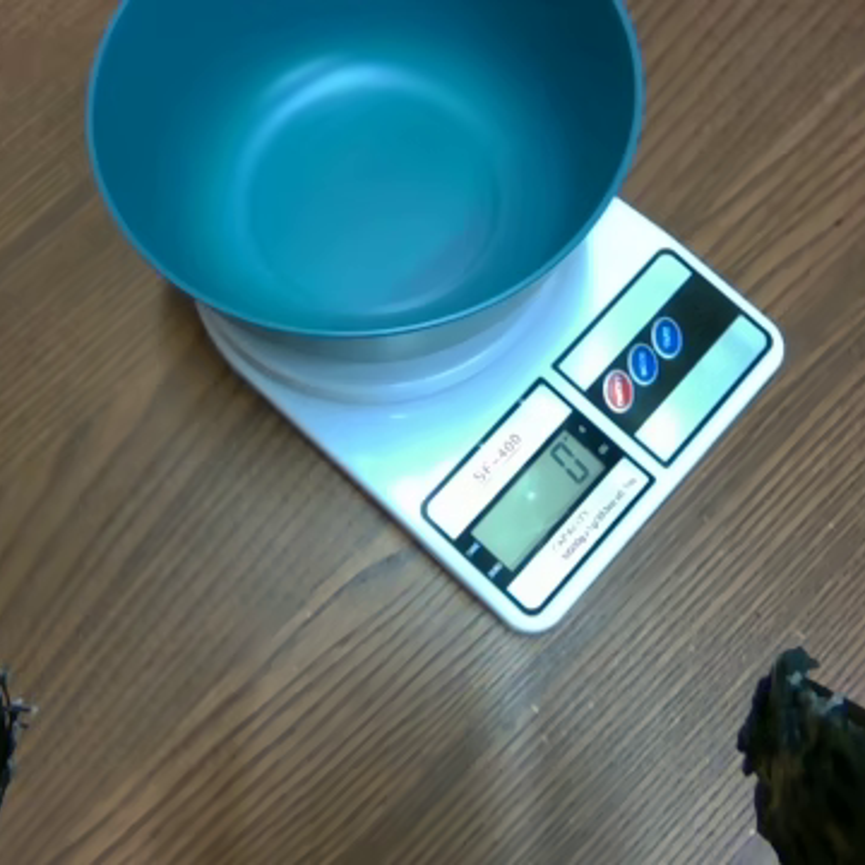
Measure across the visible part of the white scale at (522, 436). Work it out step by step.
Actual size ≈ 15.0 cm
Edges: (360, 484), (624, 204)
Size in the image = √((624 − 360)² + (484 − 204)²) = 385 px
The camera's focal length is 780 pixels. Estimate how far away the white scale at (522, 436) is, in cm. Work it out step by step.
Depth = focal length × actual size / size in the image = 780 × 15.0 / 385 = 30.4 cm
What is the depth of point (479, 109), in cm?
29.7
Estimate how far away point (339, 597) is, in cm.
28.9
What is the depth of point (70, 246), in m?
0.34
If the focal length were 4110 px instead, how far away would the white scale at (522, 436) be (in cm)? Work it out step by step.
Depth = focal length × actual size / size in the image = 4110 × 15.0 / 385 = 160.1 cm
